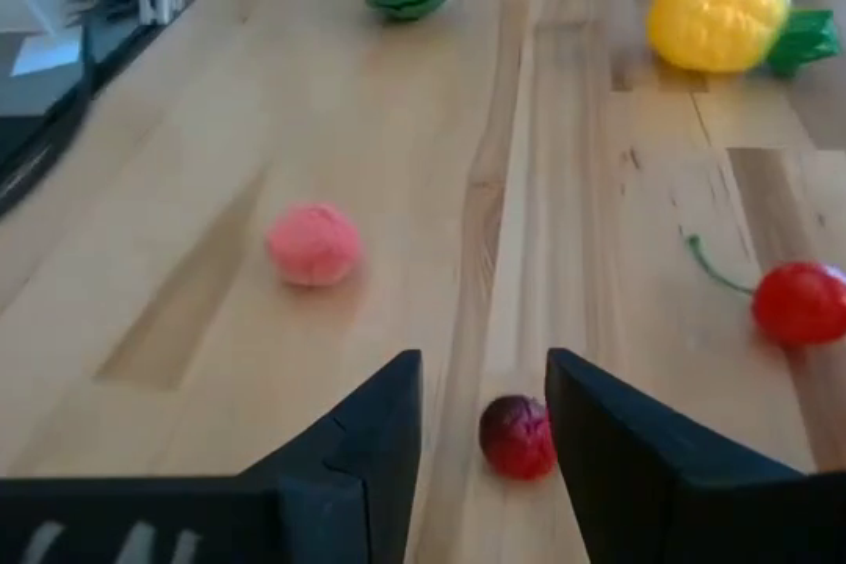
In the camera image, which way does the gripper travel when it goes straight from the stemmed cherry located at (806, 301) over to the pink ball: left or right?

left

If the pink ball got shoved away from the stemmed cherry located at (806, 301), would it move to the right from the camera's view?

no

